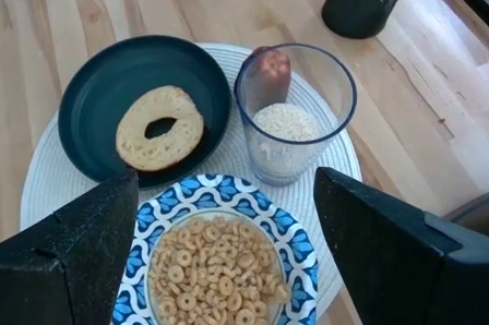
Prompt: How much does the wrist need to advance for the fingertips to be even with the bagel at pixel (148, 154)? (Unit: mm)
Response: Close to 250 mm.

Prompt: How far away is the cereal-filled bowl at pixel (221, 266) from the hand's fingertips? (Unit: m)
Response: The gap is 0.248 m.

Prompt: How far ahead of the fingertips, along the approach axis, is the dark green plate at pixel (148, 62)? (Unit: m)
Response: About 0.349 m along the axis.

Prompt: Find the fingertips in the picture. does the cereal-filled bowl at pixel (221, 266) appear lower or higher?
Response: In the picture, the cereal-filled bowl at pixel (221, 266) appears lower than the fingertips.

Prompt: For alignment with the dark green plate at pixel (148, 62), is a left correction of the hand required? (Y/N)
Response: Y

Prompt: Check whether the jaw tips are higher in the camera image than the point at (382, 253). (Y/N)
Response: Y.

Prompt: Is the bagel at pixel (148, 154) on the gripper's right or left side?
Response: The bagel at pixel (148, 154)? left.

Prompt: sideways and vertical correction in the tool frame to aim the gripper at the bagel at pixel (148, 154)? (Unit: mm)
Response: Go 72 mm left and 102 mm down.

